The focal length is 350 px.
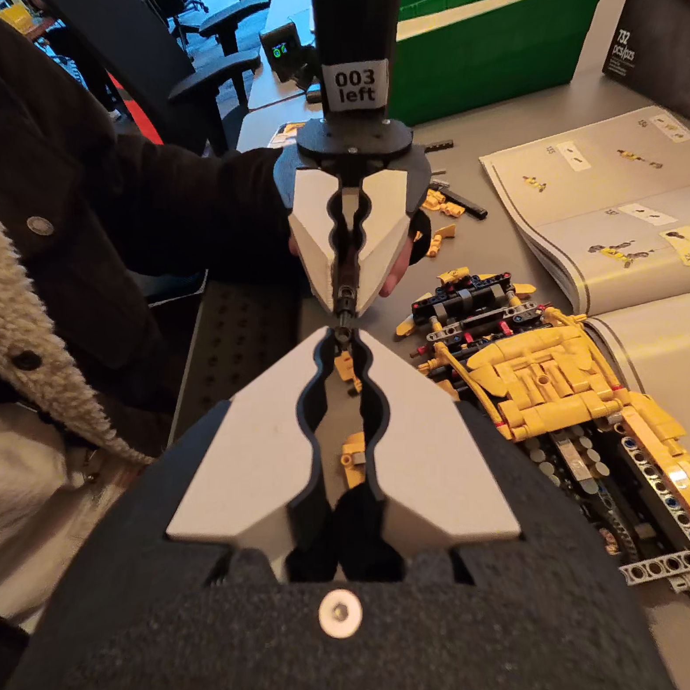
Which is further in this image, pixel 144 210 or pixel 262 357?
pixel 144 210

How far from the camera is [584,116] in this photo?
442mm

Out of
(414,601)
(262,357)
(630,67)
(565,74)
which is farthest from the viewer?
(565,74)

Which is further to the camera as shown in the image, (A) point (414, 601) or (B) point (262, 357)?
(B) point (262, 357)

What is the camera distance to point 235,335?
0.34m

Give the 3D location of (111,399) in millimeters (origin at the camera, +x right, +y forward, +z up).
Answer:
(-198, 295, -48)

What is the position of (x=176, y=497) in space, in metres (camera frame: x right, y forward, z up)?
(-0.034, 0.068, -0.031)

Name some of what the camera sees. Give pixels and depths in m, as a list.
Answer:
- green bin (486, 39): 0.446 m
- open instruction booklet (632, 222): 0.304 m

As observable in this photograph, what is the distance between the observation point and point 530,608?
1.99 inches

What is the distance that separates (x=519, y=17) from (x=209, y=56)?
373.9cm

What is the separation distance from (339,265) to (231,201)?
228mm

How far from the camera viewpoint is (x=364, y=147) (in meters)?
0.22

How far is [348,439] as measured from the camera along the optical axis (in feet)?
0.87

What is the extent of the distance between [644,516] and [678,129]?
0.41 metres

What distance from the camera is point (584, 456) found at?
0.648 ft

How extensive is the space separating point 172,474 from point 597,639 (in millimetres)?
78

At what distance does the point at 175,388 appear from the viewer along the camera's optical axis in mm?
364

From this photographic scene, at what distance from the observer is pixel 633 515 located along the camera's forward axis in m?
0.19
